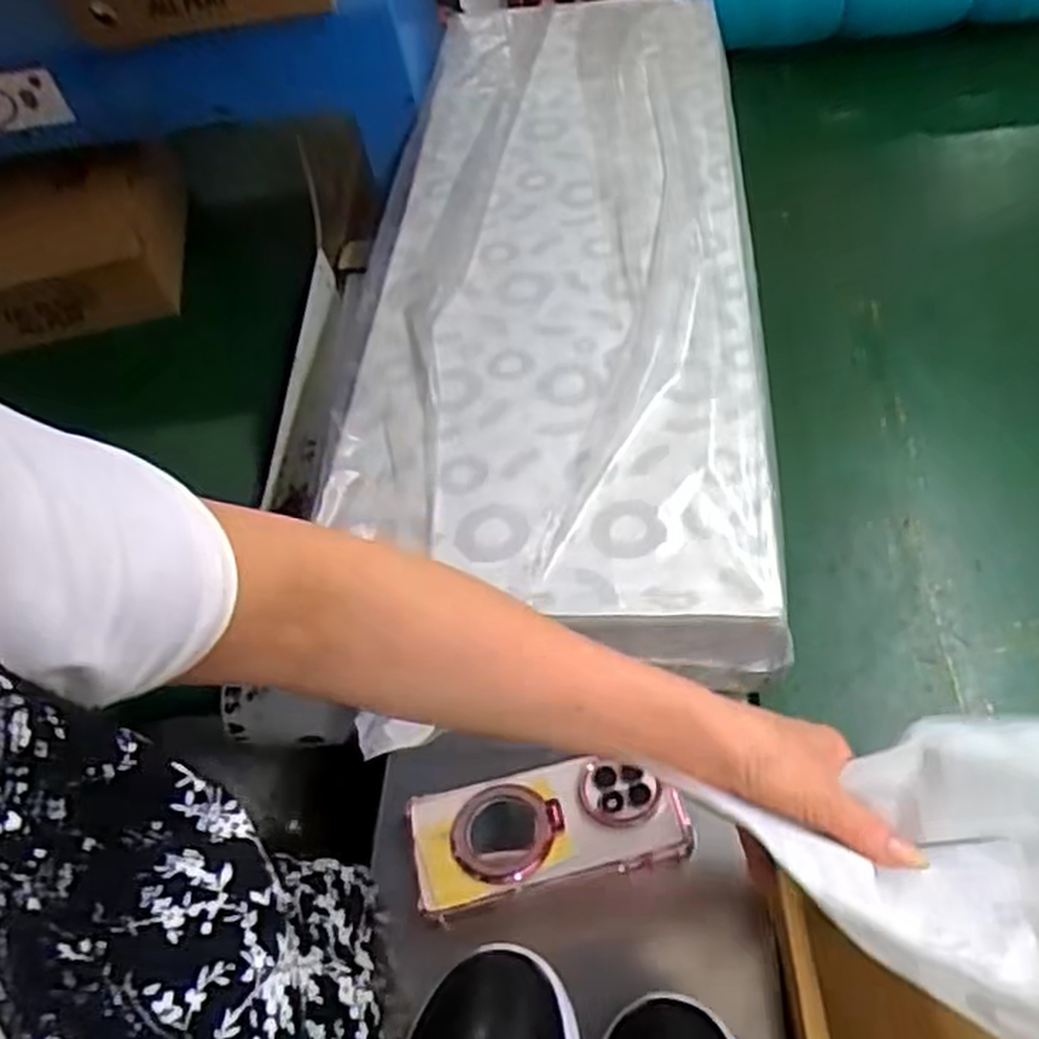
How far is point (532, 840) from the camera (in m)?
0.535
